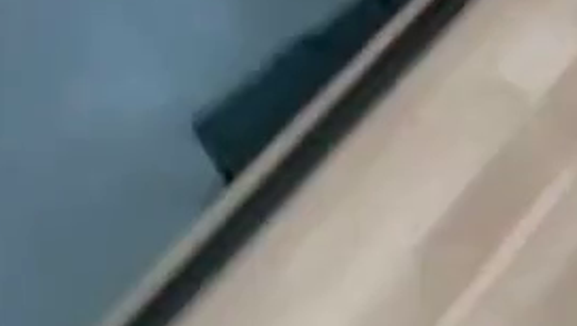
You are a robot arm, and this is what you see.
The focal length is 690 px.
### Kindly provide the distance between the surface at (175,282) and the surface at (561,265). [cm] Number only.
28.1

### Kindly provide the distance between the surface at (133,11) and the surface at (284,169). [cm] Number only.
128.1

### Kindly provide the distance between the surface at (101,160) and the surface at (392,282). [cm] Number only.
116.2

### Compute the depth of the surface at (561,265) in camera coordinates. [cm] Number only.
48.1

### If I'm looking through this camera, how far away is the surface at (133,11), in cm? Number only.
171.7

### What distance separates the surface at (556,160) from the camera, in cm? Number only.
51.7

